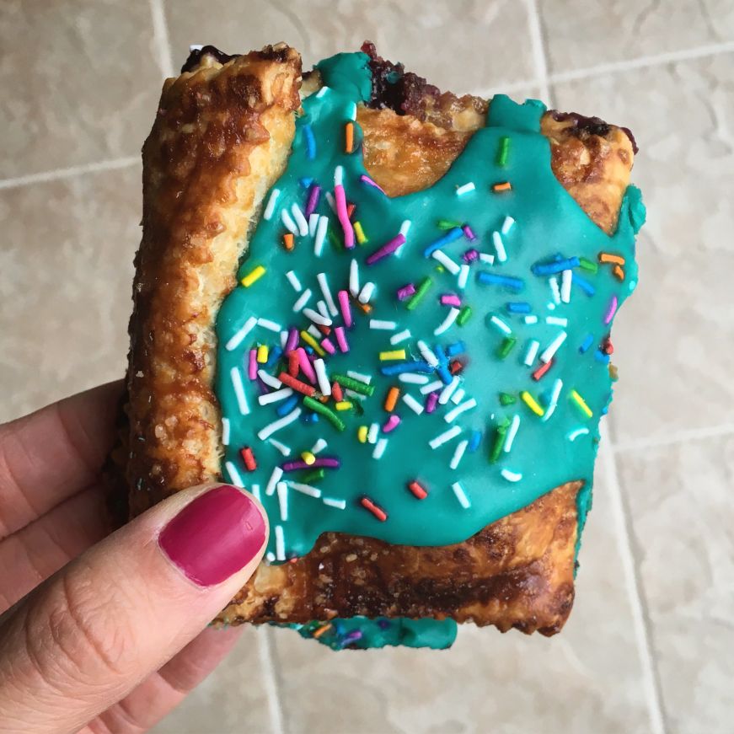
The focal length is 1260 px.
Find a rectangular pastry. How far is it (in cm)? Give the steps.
Location: (377, 334)
Endpoints: (289, 48), (449, 642)
Apparent size = √((449 − 289)² + (642 − 48)²) = 615 px
Physical size ≈ 10.4 cm
Distance = focal length × physical size ÷ apparent size = 1260 × 10.4 ÷ 615 = 21.3 cm
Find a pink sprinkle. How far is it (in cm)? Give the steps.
Location: (344, 216)
Endpoints: (337, 184), (350, 249)
Apparent size = √((350 − 337)² + (249 − 184)²) = 66 px
Physical size ≈ 1.1 cm
Distance = focal length × physical size ÷ apparent size = 1260 × 1.1 ÷ 66 = 21.0 cm
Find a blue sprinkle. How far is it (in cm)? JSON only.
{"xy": [554, 266], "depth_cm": 21.1}
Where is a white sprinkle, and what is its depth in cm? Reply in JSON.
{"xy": [239, 391], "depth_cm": 21.0}
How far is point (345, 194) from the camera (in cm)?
21.0
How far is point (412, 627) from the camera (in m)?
0.252
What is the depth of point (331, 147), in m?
0.212
